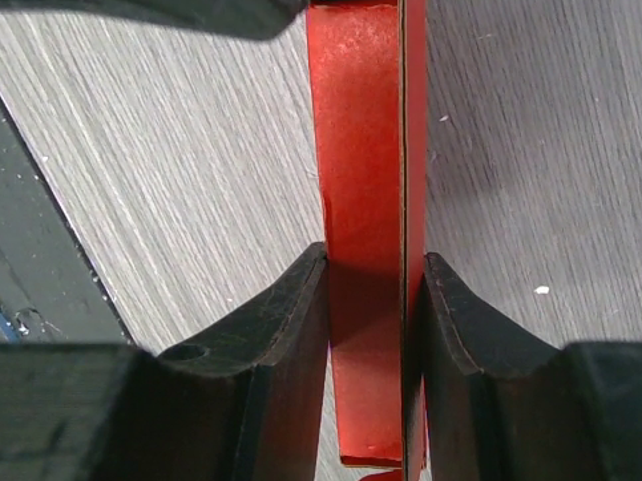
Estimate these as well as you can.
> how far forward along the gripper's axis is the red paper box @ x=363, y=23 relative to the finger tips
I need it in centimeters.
1.0 cm.
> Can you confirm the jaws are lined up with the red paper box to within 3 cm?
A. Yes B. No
B.
